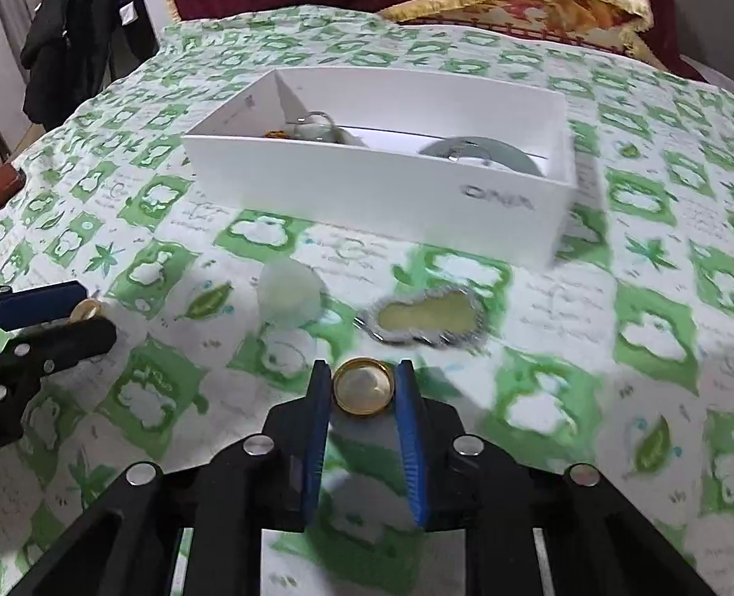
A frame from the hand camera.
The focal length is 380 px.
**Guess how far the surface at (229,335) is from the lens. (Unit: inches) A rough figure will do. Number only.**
6

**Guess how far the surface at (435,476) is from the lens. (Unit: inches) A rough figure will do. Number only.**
3

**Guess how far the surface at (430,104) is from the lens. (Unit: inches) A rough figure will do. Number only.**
8

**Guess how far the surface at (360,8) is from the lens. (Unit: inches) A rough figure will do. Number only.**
16

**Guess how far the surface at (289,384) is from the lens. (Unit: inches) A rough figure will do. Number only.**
5

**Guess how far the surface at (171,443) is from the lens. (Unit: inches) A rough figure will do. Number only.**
5

